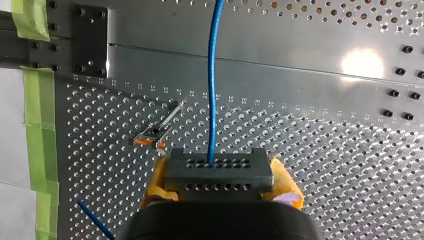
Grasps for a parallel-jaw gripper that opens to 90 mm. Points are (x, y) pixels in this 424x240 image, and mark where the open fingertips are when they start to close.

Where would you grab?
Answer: [[136, 145], [169, 123]]

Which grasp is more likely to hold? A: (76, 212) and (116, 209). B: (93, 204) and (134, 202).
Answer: A

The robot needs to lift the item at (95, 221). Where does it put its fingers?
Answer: [[84, 218], [99, 197]]

